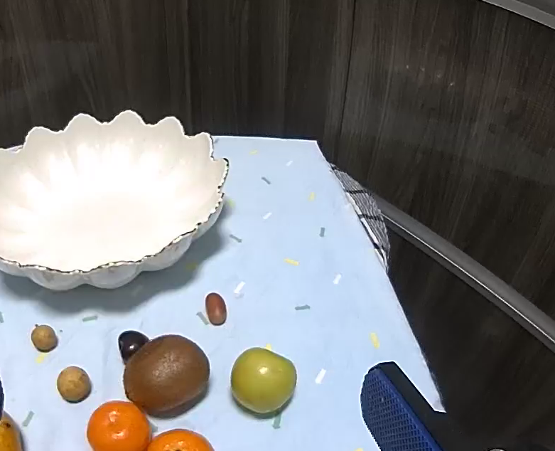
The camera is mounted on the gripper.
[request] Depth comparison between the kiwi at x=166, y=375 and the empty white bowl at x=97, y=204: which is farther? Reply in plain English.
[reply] Of the kiwi at x=166, y=375 and the empty white bowl at x=97, y=204, the camera is farther from the empty white bowl.
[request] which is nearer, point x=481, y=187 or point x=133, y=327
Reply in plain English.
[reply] Of point x=481, y=187 and point x=133, y=327, the shallower in depth is point x=133, y=327.
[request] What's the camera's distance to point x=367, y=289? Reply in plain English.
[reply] The depth of point x=367, y=289 is 0.412 m.
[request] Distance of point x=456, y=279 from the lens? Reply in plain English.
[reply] Point x=456, y=279 has a depth from the camera of 0.568 m.
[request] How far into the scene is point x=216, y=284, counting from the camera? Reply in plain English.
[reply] From where the picture was taken, point x=216, y=284 is about 0.406 m away.
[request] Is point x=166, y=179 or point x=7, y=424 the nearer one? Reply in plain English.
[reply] Of the two, point x=166, y=179 and point x=7, y=424, the one nearest the camera is point x=7, y=424.
